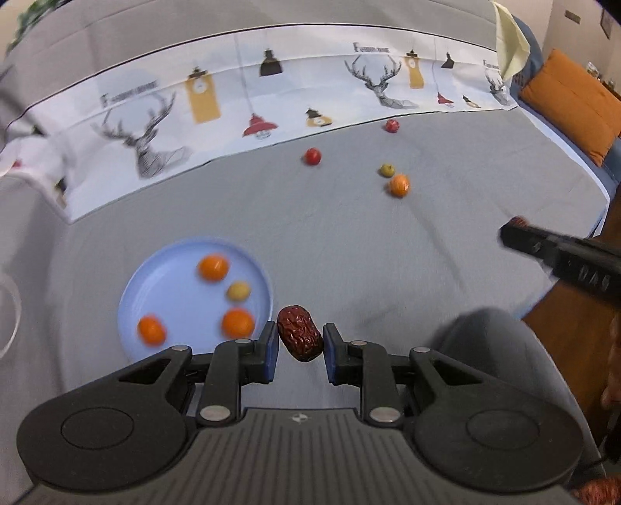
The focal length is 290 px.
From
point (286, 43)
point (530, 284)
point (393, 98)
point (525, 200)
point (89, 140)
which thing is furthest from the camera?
point (393, 98)

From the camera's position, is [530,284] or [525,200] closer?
[530,284]

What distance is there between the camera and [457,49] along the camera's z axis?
665mm

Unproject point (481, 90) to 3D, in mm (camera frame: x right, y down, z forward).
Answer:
(668, -628, 784)

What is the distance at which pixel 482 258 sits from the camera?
0.388 m

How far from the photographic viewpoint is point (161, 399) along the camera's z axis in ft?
0.200

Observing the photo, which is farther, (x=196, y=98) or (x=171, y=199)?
(x=196, y=98)

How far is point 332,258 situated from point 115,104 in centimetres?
53.5

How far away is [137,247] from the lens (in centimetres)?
39.3

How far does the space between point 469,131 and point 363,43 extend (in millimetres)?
368

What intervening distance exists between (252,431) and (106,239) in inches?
18.65

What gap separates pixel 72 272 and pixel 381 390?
1.603 feet

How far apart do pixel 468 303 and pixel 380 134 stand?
1.359 ft

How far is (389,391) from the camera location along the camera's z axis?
69mm

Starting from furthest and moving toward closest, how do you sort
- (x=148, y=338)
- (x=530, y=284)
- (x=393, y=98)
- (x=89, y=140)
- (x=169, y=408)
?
(x=393, y=98) > (x=89, y=140) > (x=530, y=284) > (x=148, y=338) > (x=169, y=408)

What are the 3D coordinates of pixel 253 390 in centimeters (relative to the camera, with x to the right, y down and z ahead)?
(-5.3, 13.9, 28.3)

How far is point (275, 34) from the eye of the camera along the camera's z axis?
500 mm

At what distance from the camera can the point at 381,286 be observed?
36.1 centimetres

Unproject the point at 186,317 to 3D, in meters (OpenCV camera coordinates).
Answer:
(-0.141, 0.070, 0.324)

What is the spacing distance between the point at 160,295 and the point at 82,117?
43.1 cm

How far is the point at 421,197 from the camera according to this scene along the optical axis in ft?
1.525

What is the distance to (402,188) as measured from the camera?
45.3 centimetres

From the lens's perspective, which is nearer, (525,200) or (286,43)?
(525,200)
